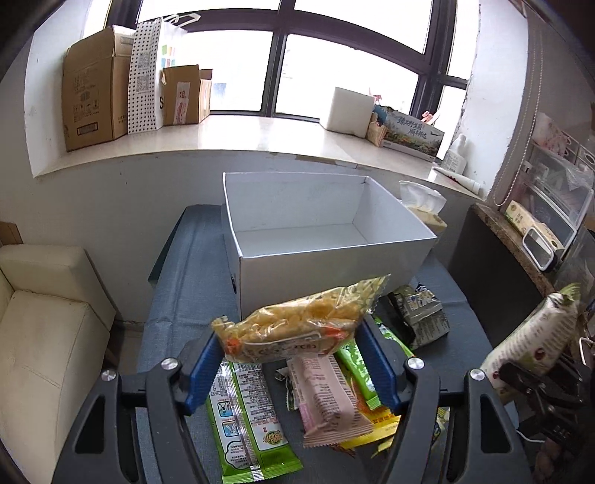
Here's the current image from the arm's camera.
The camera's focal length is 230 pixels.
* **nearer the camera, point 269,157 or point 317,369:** point 317,369
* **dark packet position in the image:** 420,309
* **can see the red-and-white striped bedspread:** N.
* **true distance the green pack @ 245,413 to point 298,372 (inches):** 2.8
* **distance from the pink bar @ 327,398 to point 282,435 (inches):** 2.9
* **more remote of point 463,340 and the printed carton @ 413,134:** printed carton @ 413,134
